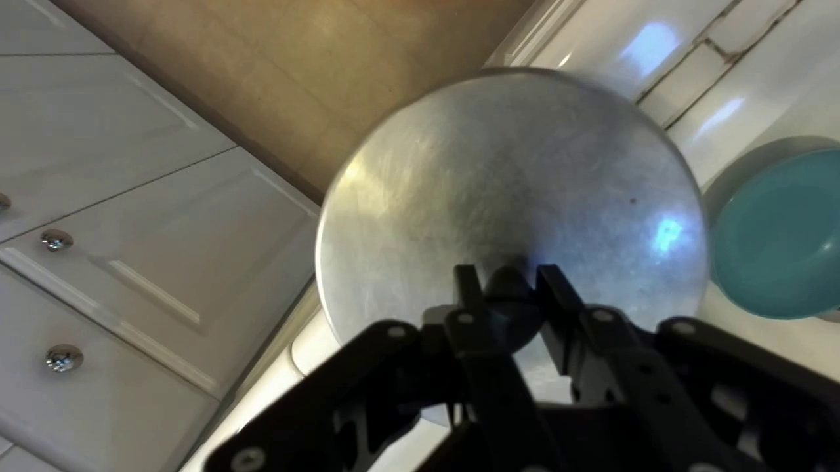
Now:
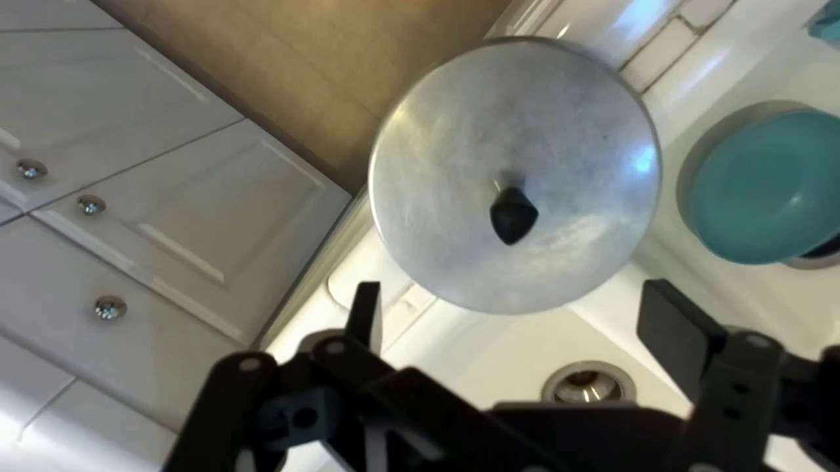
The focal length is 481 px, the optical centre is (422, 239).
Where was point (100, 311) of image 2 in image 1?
[51, 362]
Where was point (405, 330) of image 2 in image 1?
hidden
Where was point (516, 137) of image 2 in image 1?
[509, 194]
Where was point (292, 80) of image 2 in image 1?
[287, 108]
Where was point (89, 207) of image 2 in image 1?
[54, 243]
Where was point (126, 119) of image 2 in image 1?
[107, 148]
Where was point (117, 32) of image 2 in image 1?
[107, 58]
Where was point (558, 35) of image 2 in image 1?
[558, 65]
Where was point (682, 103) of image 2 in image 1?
[715, 150]
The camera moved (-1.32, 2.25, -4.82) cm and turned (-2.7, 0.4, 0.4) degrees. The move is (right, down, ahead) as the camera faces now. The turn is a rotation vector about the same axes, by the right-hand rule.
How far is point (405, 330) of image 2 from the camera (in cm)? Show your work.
In image 1: hidden, so can't triangulate
Estimated depth ≈ 31.8 cm
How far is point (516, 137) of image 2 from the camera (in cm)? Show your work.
In image 1: (509, 194)
Lens distortion: small
Corrected for the turn = (509, 194) rotated by (2.7, -0.4, -0.4) degrees = (506, 170)
Disparity in y = 170 − 137 = 33 px
Pixels from centre = 170 − 239 = -69 px
Depth = (focal length × move down − pixels from centre × move ahead) / disparity = (481 × 2.25 − (-69) × (-4.82)) / 33 = (1082.25 − 332.58) / 33 = 749.67 / 33 = 22.7 cm
